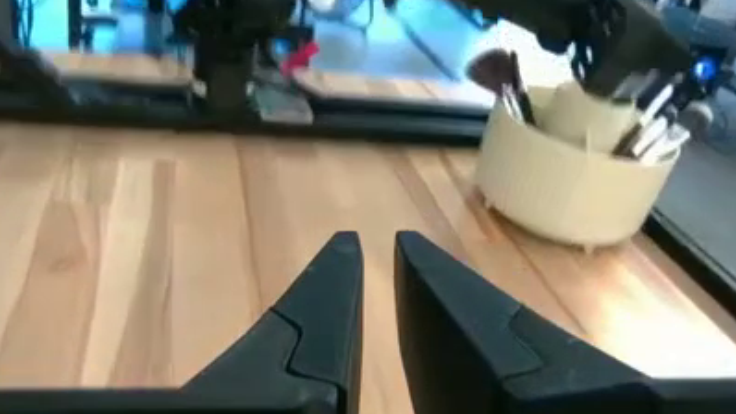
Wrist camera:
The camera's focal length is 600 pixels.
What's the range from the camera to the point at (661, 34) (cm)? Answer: 38.1 cm.
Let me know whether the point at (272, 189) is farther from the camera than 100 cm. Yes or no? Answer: No.
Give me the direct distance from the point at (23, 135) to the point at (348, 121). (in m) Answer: 0.288 m.
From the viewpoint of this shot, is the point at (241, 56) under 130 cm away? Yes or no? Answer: Yes.
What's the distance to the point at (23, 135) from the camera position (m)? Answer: 0.477 m.
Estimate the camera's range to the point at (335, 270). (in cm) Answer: 8.7 cm.
